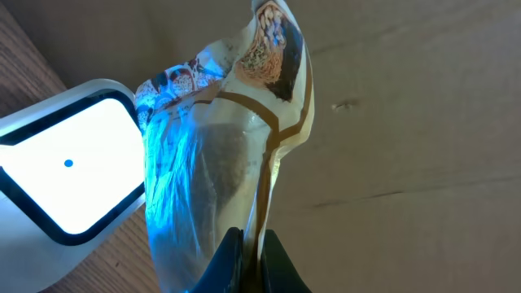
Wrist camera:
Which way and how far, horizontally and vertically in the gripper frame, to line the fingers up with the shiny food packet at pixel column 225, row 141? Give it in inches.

0.5 inches to the left, 1.1 inches up.

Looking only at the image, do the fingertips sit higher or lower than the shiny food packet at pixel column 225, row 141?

Lower.

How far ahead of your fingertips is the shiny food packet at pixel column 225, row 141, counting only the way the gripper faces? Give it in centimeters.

2.8 centimeters.

